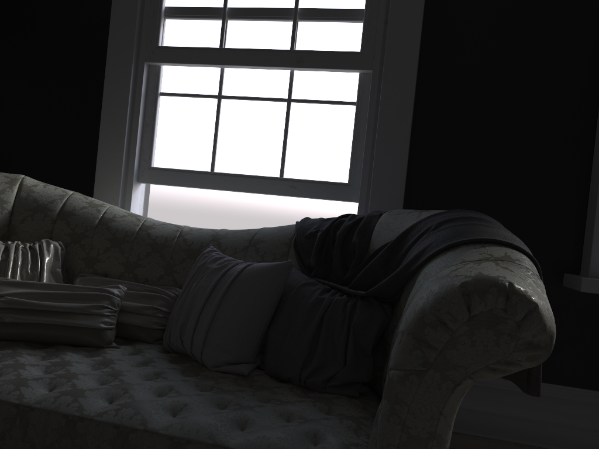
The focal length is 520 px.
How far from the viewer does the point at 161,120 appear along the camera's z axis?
3.17 meters

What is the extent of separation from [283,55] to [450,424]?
2.29 m

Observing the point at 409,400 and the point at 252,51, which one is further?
the point at 252,51

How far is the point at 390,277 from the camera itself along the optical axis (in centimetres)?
174

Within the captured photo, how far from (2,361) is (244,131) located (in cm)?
178

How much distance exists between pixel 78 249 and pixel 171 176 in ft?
2.65

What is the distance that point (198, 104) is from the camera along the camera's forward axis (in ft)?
10.2

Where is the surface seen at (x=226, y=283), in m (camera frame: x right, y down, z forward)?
(-0.28, 0.19, 2.01)

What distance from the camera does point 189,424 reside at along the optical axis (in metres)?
1.44

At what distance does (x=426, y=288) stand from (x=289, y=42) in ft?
6.73

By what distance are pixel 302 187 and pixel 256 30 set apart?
0.95m

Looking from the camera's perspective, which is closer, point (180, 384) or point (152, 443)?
point (152, 443)

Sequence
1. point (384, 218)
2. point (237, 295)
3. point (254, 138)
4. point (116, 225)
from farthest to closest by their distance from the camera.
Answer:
1. point (254, 138)
2. point (116, 225)
3. point (384, 218)
4. point (237, 295)

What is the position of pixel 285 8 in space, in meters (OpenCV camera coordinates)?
(-0.08, -1.29, 2.95)

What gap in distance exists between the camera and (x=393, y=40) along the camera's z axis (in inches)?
109

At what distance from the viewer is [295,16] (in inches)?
115

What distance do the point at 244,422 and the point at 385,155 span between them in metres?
1.72

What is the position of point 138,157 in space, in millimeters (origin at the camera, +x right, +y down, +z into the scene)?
(-977, -471, 3157)

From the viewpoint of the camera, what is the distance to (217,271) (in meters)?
2.09

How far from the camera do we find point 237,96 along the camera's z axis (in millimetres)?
3064

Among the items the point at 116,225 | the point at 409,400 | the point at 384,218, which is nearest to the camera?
the point at 409,400

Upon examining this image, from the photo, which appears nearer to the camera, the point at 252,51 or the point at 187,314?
the point at 187,314

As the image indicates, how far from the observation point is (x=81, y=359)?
188 centimetres
